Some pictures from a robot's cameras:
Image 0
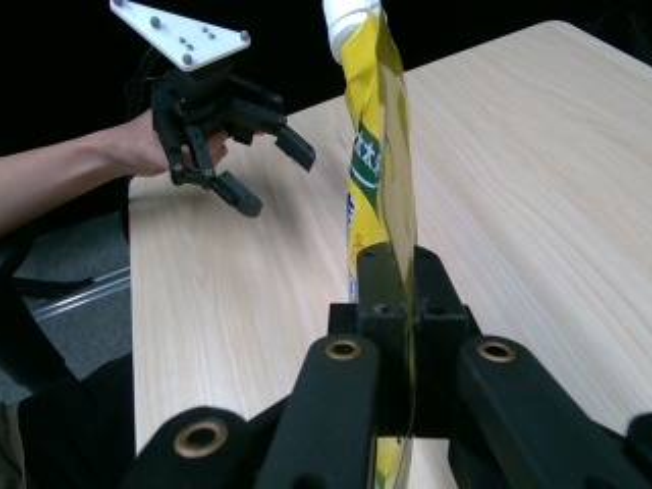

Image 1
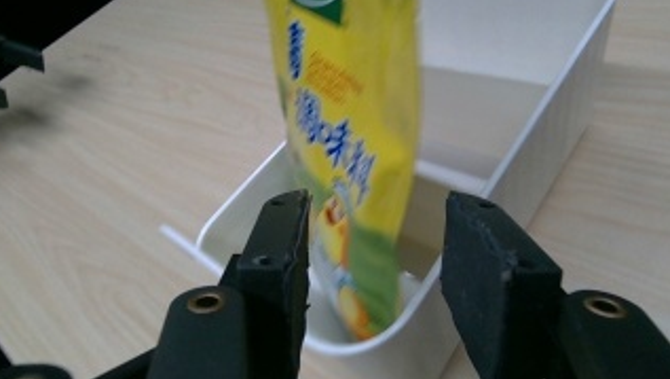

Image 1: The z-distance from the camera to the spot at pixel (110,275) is 12.7 inches.
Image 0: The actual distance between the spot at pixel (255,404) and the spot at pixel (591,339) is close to 9.6 inches.
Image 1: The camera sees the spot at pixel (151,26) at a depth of 23.6 inches.
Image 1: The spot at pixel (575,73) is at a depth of 7.9 inches.
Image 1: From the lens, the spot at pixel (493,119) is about 10.3 inches away.
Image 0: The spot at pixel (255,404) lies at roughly 12.9 inches from the camera.
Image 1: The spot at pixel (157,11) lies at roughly 24.7 inches from the camera.
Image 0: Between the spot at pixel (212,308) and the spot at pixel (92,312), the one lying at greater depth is the spot at pixel (92,312).
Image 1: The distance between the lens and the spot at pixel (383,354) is 6.4 inches.
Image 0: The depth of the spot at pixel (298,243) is 16.6 inches.
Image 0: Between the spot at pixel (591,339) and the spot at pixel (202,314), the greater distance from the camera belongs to the spot at pixel (202,314).
